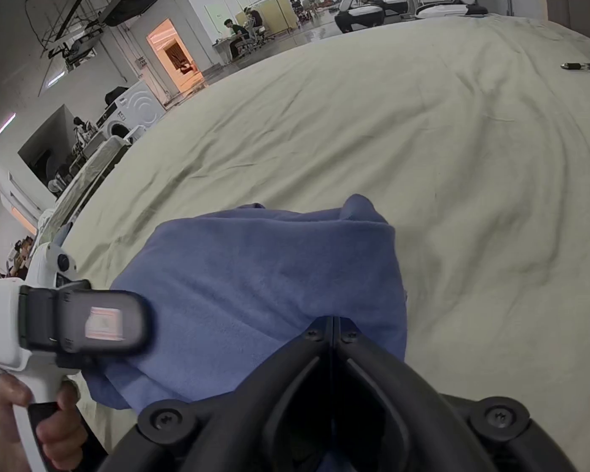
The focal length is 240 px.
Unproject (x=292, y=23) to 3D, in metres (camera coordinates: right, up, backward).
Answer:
(-0.360, 6.371, -5.391)

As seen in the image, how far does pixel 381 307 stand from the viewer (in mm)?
110

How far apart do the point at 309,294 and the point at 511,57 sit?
0.476m

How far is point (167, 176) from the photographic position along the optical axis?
39.8cm

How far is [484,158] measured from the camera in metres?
0.142

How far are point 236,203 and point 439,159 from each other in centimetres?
19.5

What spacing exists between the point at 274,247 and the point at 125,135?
2780 millimetres

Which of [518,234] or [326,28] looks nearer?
[518,234]

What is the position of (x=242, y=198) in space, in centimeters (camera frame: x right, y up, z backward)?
(-5.5, 3.8, -24.3)

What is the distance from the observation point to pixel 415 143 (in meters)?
0.183

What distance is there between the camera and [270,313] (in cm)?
12.9

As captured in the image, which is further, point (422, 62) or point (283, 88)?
point (283, 88)

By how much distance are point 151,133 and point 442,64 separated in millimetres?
1091

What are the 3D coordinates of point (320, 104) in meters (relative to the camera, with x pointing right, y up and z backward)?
(0.032, 0.187, -0.306)

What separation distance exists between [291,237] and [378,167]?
0.342 feet

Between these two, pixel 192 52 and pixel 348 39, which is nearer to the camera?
pixel 348 39

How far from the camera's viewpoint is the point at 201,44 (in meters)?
5.192

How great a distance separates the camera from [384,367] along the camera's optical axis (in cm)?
6.8

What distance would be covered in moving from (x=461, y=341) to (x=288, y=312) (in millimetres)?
92

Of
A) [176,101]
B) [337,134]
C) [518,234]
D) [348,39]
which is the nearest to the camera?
[518,234]

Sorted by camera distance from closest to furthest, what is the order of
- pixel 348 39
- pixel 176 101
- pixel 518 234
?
pixel 518 234
pixel 348 39
pixel 176 101

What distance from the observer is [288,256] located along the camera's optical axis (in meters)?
0.133

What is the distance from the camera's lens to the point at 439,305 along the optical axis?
0.360 feet
